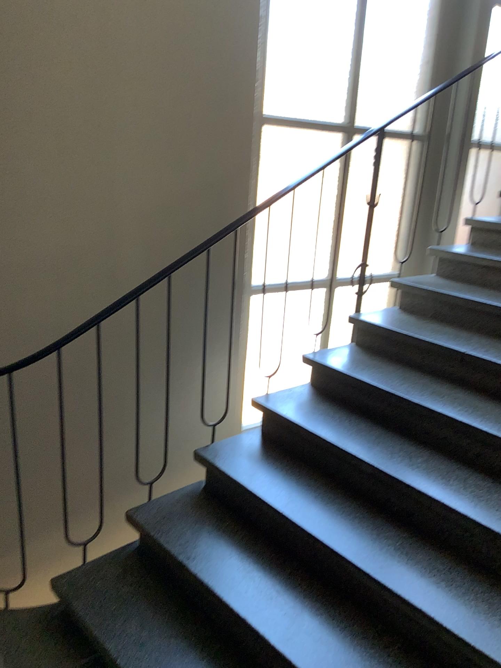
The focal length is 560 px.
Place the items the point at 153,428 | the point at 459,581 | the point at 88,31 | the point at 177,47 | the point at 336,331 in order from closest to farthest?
the point at 459,581, the point at 88,31, the point at 177,47, the point at 153,428, the point at 336,331

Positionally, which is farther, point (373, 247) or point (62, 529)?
point (373, 247)

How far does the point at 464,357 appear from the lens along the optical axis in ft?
7.73

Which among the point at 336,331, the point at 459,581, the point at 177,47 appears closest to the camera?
the point at 459,581

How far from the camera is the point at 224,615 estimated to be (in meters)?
1.81

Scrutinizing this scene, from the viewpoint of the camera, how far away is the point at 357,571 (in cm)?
174

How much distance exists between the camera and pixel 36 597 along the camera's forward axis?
8.18 ft

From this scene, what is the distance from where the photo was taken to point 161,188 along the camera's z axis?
7.64 ft

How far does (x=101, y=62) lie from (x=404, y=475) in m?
1.86

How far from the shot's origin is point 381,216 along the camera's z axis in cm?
345

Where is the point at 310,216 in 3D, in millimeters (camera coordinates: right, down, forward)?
(319, -576, 2906)

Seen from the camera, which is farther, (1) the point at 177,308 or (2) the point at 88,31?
(1) the point at 177,308

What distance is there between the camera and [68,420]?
240cm

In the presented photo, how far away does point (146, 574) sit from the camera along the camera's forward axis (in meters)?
2.05

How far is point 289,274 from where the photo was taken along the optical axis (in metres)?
3.07

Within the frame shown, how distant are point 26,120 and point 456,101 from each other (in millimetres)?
2567

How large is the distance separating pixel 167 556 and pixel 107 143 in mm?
1556

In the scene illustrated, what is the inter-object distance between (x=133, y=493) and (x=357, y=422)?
1126 millimetres

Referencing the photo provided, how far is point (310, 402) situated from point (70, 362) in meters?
1.07

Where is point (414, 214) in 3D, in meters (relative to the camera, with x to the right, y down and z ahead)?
(1.08, -0.73, 3.61)

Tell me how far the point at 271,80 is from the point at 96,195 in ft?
4.04

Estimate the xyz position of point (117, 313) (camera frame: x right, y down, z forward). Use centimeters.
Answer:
(-57, -6, 238)
